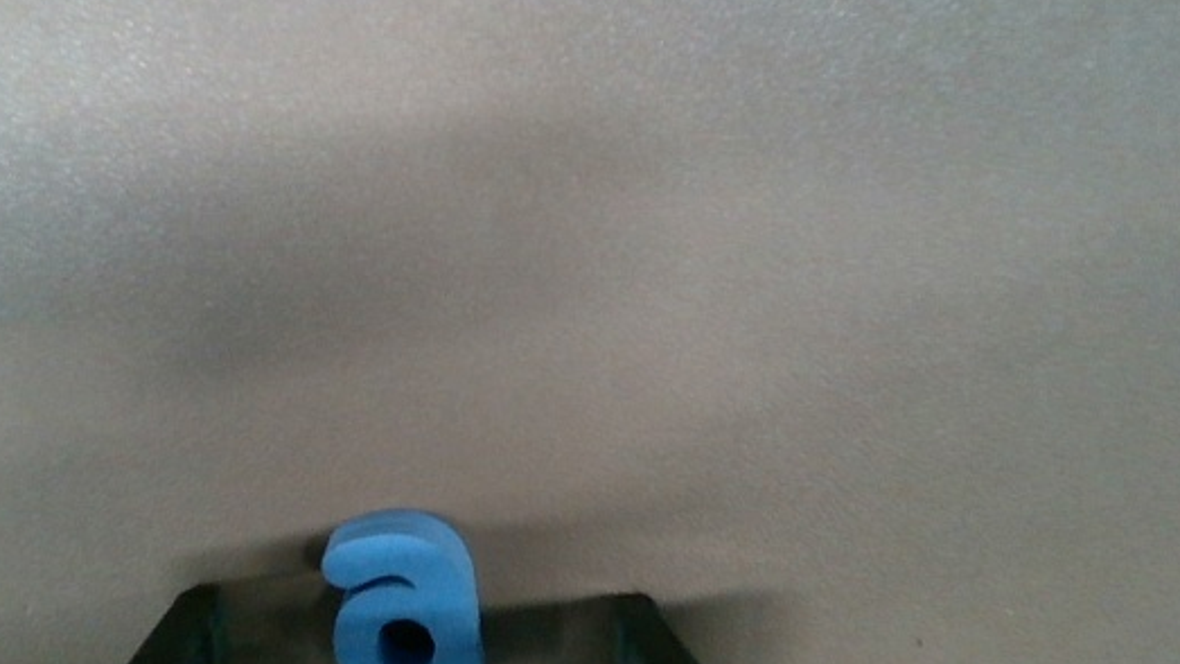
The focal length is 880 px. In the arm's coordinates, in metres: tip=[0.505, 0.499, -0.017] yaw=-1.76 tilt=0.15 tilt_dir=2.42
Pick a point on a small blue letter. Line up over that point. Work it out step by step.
Small blue letter: pixel (407, 631)
Spot straight below the gripper: (421, 615)
Gap right in the image ~ 0.000 m
Gap up in the image ~ 0.007 m
Image right, in the arm's axes = (cos(yaw), sin(yaw)) = (cos(-1.76), sin(-1.76)) = (-0.188, -0.982)
Image up, in the arm's axes = (-sin(yaw), cos(yaw)) = (0.982, -0.188)
Move = gap right * image right + gap up * image up = 0.000 * (-0.188, -0.982) + 0.007 * (0.982, -0.188) = (0.007, -0.001) m
New position = tip + move = (0.505, 0.499) + (0.007, -0.001) = (0.512, 0.498) m
Length of the move = sqrt(0.007**2 + (-0.001)**2) = 0.007 m
Lined up to begin with (within 0.02 m)? 0.007 < 0.02, so yes
